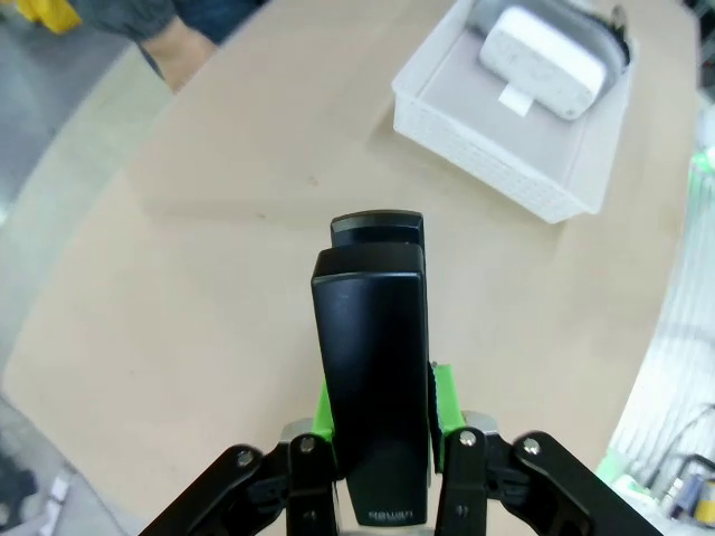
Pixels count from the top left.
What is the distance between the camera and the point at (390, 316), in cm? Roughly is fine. The camera is 10 centimeters from the point at (390, 316).
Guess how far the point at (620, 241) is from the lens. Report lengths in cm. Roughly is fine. 40 centimeters, roughly.
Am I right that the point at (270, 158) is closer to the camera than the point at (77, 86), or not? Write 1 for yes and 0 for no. 1
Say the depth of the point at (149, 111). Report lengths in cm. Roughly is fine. I'd estimate 129 centimeters.
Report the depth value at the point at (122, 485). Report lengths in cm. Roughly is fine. Close to 31 centimeters.
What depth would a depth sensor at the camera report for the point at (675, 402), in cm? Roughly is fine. The camera is 52 centimeters from the point at (675, 402).
